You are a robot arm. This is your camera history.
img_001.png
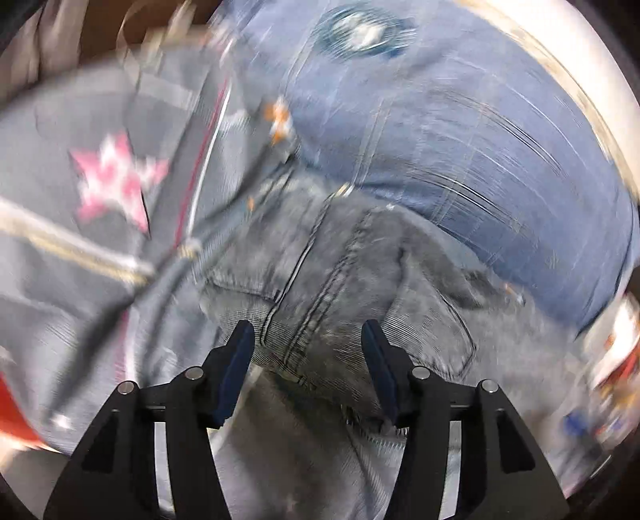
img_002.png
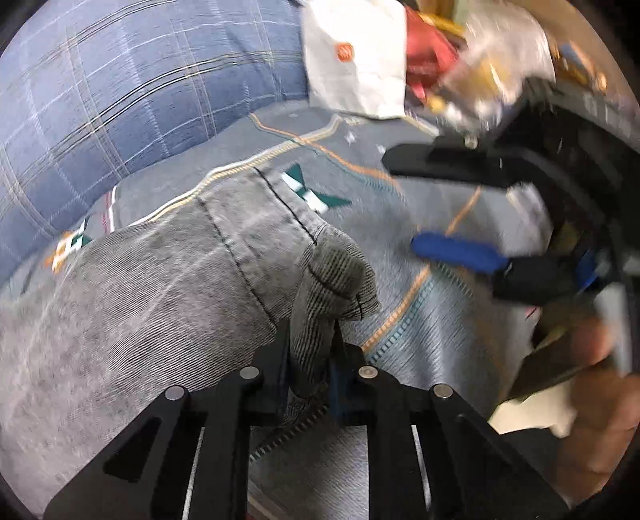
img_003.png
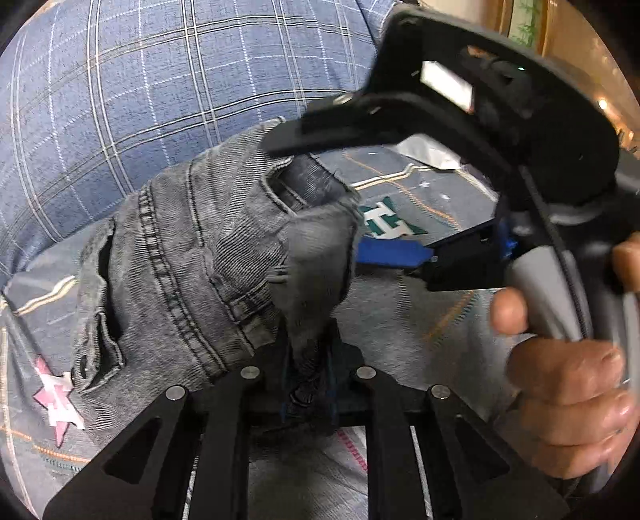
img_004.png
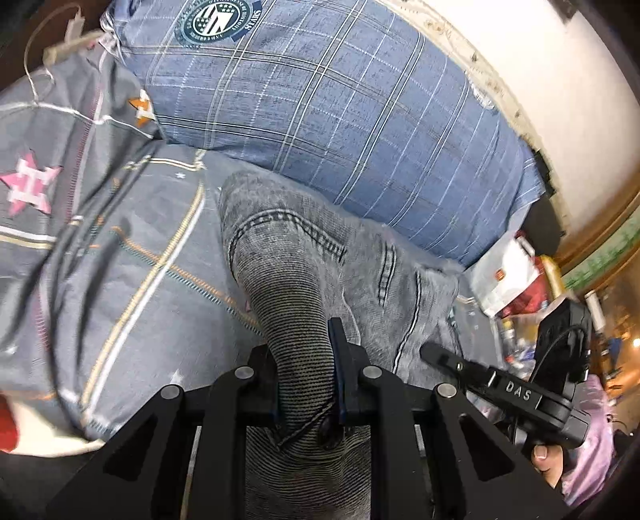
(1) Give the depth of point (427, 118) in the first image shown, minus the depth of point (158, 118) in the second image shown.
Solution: 4.0 cm
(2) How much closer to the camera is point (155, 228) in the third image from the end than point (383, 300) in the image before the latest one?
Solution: 3.6 cm
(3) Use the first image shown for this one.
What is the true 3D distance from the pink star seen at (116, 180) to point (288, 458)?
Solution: ~23.5 cm
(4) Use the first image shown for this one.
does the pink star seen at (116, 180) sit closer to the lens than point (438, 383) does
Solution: no
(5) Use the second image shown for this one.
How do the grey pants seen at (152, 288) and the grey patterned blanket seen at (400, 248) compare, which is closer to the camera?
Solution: the grey pants
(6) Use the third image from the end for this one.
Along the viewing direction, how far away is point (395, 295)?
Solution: ~16.9 cm
